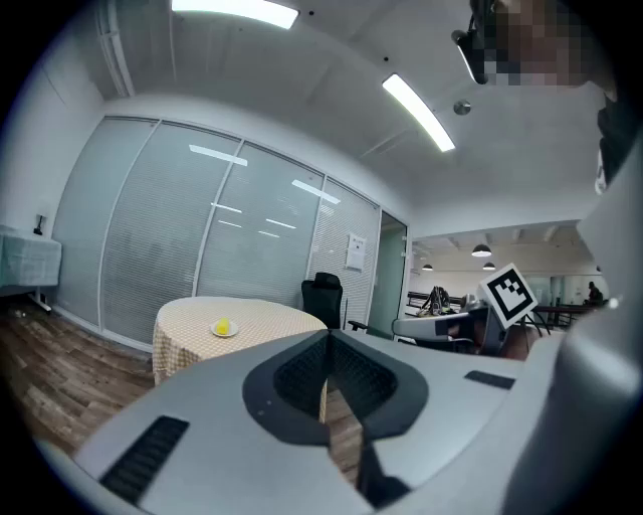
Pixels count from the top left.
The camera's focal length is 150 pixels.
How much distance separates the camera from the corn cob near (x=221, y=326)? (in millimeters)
528 mm
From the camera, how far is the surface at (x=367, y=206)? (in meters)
2.240 m
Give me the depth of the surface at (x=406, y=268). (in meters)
2.720 m
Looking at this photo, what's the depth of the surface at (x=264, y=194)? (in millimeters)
1477 mm
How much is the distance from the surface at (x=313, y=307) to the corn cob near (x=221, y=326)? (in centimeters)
107.5 cm
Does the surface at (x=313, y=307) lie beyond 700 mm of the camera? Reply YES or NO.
YES
